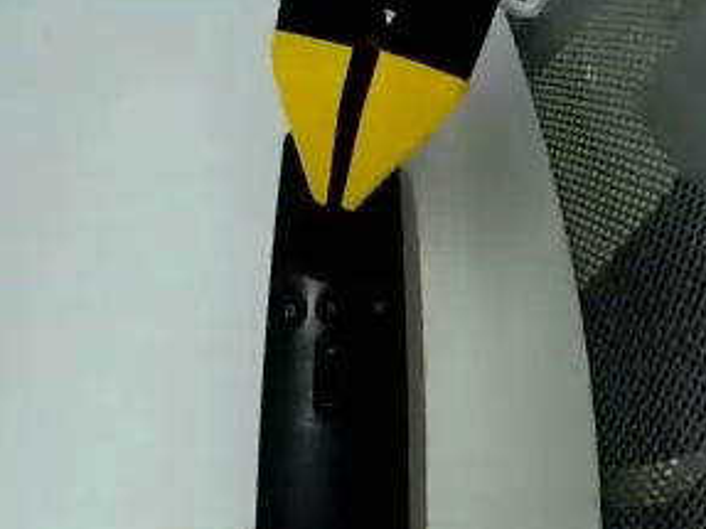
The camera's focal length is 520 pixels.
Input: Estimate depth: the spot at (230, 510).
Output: roughly 12.6 centimeters
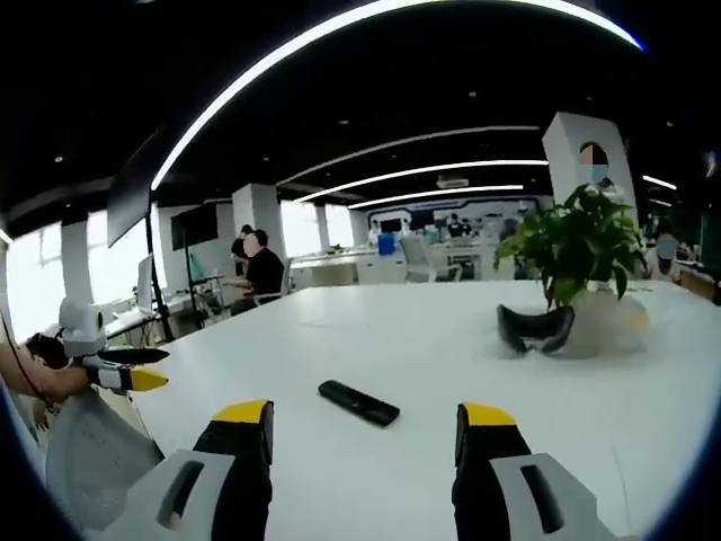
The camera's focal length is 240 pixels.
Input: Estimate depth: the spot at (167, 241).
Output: roughly 303.0 centimeters
